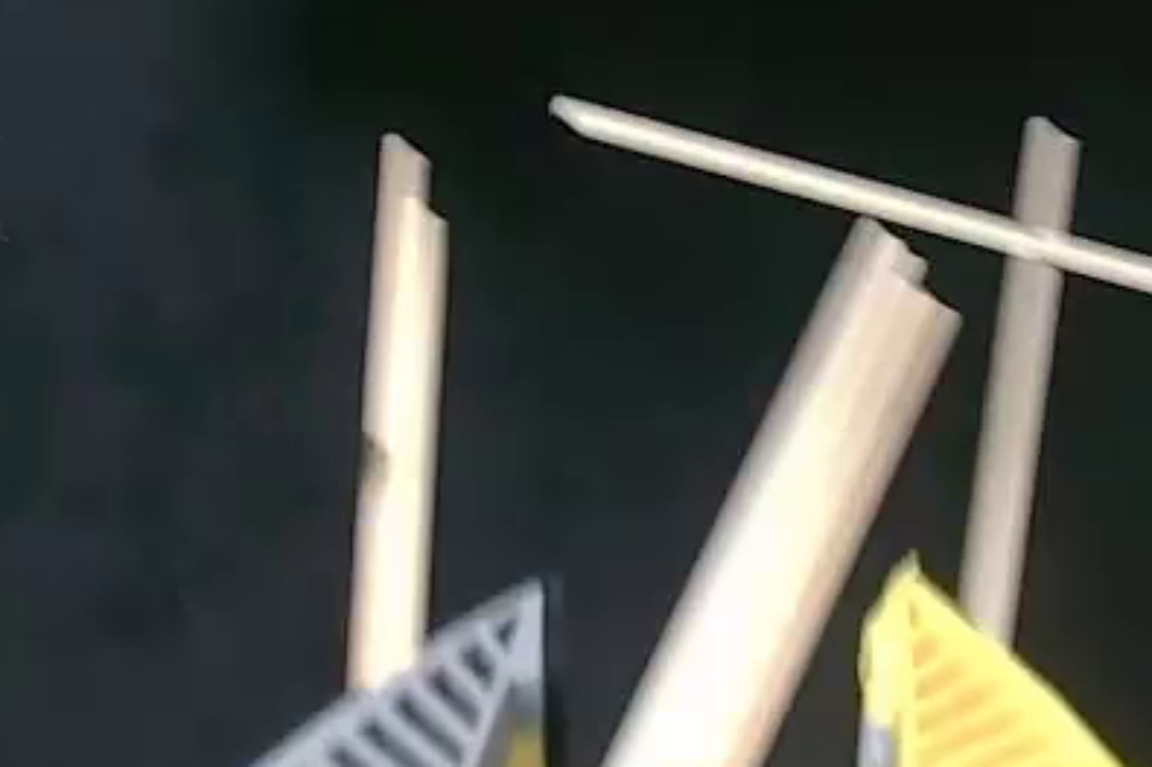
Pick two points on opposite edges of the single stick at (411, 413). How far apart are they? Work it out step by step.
Actual size ~ 1.7 cm
Endpoints: (364, 410), (439, 415)
Size in the image = sqrt((439 - 364)**2 + (415 - 410)**2) = 75 px
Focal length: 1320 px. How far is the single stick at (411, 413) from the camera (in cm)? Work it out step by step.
Distance from the camera = focal length * actual size / size in the image = 1320 * 1.7 / 75 = 29.9 cm
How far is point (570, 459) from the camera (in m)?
0.31
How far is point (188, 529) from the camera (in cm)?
29.4
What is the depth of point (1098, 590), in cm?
30.5
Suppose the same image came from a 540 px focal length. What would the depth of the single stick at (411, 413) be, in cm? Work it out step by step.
Distance from the camera = focal length * actual size / size in the image = 540 * 1.7 / 75 = 12.2 cm
